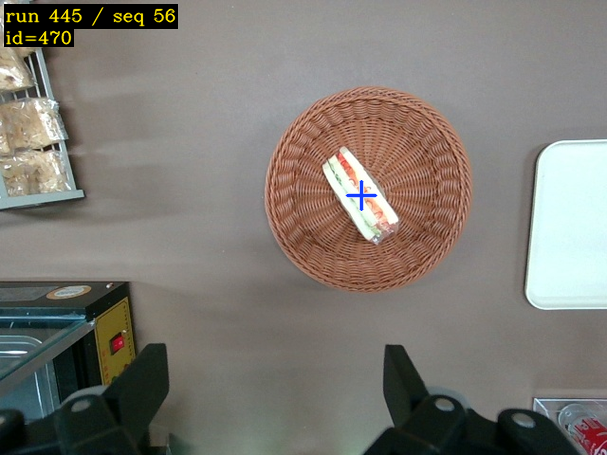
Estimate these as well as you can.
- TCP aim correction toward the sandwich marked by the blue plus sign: Right: 8.8 cm; up: 4.6 cm
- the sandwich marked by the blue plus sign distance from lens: 48.7 cm
